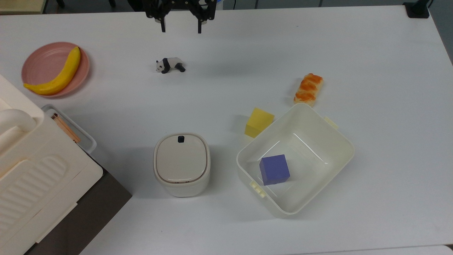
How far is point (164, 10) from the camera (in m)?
0.616
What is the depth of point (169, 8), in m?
0.612
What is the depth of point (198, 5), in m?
0.636
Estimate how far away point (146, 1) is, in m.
0.601
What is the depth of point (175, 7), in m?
0.619
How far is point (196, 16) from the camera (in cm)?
64.1
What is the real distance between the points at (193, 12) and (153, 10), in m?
0.084
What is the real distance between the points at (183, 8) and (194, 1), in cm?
2.7
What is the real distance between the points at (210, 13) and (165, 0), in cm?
9.2
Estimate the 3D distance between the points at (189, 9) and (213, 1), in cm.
5.1
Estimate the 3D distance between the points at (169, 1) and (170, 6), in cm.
1.3
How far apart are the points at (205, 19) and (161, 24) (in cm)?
9.2
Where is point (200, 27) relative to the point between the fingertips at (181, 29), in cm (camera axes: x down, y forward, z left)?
0.1, -1.2, -4.4
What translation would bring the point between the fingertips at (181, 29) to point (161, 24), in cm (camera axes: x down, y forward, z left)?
0.0, -3.1, 3.7
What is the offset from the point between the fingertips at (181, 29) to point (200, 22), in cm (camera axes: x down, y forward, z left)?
-0.6, -2.5, -4.4
